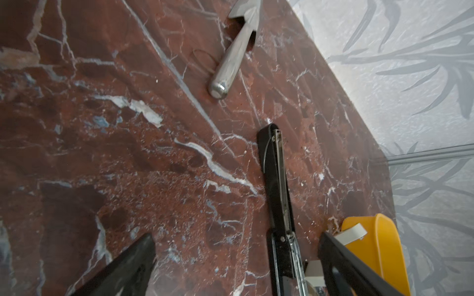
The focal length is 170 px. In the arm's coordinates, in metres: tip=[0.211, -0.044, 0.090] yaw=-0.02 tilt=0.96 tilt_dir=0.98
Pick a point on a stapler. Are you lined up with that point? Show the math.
Stapler: pixel (278, 194)
Spot straight below the gripper: (178, 226)
Gap right in the image ≈ 0.121 m
Gap up in the image ≈ 0.029 m
Image right, in the arm's axes = (cos(yaw), sin(yaw)) = (cos(-0.02), sin(-0.02)) = (1.000, -0.020)
Image up, in the arm's axes = (-sin(yaw), cos(yaw)) = (0.020, 1.000)
Move = gap right × image right + gap up × image up = 0.121 × (1.000, -0.020) + 0.029 × (0.020, 1.000) = (0.122, 0.027) m
Target = tip + move = (0.211, -0.044) + (0.122, 0.027) = (0.333, -0.017) m
Distance to move = √(0.122² + 0.027²) = 0.125 m
Lined up (within 0.02 m)? 0.125 ≥ 0.02, so no
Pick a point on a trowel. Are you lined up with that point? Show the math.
Trowel: pixel (230, 69)
Spot straight below the gripper: (178, 226)
Gap right in the image ≈ 0.038 m
Gap up in the image ≈ 0.168 m
Image right, in the arm's axes = (cos(yaw), sin(yaw)) = (cos(-0.02), sin(-0.02)) = (1.000, -0.020)
Image up, in the arm's axes = (-sin(yaw), cos(yaw)) = (0.020, 1.000)
Move = gap right × image right + gap up × image up = 0.038 × (1.000, -0.020) + 0.168 × (0.020, 1.000) = (0.041, 0.167) m
Target = tip + move = (0.211, -0.044) + (0.041, 0.167) = (0.252, 0.123) m
Distance to move = √(0.041² + 0.167²) = 0.172 m
Lined up (within 0.02 m)? 0.172 ≥ 0.02, so no
